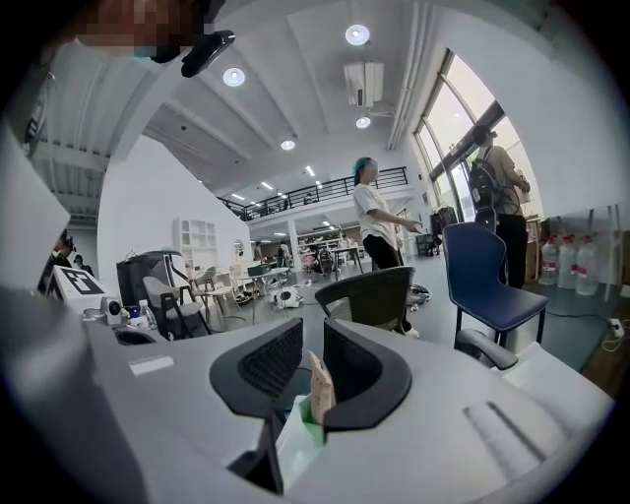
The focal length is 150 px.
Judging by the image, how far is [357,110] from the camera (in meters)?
3.812

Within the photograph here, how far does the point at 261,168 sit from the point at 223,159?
161.0 centimetres

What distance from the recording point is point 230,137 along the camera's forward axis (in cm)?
417.0

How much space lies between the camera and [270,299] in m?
2.597

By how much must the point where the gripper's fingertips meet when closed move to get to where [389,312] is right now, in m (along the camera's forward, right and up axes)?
(0.494, 0.334, -0.243)

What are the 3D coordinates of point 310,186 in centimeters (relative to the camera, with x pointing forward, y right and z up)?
(579.5, -24.4, 244.8)

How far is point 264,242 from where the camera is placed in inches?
232.36

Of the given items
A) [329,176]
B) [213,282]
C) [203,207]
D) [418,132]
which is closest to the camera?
[213,282]

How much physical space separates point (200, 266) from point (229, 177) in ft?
14.490

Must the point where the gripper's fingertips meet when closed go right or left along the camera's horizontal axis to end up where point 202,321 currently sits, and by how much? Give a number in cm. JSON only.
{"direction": "left", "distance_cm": 127.3}

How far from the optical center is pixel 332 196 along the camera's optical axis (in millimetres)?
5653

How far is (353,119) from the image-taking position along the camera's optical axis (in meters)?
4.211

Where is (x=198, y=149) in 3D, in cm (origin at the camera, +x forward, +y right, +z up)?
(410.6, -443.0, 366.5)

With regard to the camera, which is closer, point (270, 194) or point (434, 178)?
point (434, 178)

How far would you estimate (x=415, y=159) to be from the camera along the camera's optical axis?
3952mm

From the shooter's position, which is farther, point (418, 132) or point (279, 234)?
point (279, 234)

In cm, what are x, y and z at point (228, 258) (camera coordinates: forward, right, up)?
(369.2, -237.5, -31.4)

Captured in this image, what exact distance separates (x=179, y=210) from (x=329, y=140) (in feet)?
17.624

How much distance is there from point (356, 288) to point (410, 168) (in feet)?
19.203

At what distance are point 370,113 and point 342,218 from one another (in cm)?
396.2

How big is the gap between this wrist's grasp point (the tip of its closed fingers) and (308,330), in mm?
1529

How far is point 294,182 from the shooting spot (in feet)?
19.319

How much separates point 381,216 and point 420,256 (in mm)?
4269

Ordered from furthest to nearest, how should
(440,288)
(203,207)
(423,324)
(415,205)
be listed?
(415,205)
(203,207)
(440,288)
(423,324)

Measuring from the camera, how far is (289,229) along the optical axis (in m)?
5.751

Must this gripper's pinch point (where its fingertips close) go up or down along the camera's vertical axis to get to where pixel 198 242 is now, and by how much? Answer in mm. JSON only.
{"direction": "up", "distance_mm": 145}

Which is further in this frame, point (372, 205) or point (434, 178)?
point (434, 178)
